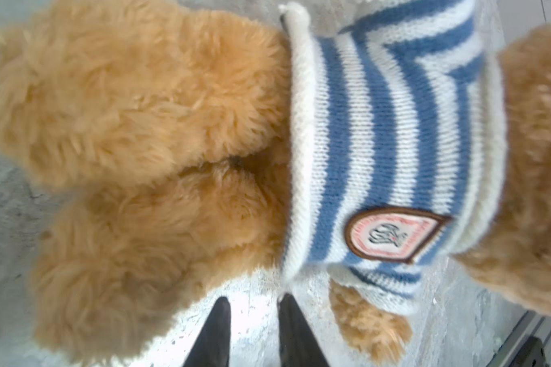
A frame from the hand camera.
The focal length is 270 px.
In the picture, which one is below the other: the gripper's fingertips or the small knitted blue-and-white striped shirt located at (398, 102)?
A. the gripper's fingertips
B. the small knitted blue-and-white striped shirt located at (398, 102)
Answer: A. the gripper's fingertips
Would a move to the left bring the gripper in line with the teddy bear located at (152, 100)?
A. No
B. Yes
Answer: B. Yes
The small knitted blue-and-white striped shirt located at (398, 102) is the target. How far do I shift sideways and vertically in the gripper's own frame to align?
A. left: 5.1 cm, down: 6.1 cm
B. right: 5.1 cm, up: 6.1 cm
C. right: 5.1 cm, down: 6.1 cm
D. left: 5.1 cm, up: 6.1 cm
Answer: B. right: 5.1 cm, up: 6.1 cm
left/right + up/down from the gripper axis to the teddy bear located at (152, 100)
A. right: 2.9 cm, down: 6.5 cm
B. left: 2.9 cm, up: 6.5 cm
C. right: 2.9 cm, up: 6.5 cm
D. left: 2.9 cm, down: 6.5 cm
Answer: B. left: 2.9 cm, up: 6.5 cm
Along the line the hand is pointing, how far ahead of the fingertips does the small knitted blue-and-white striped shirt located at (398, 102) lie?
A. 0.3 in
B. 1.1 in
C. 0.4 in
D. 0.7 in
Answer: B. 1.1 in
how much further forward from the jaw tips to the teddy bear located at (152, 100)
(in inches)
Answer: 0.7 in.
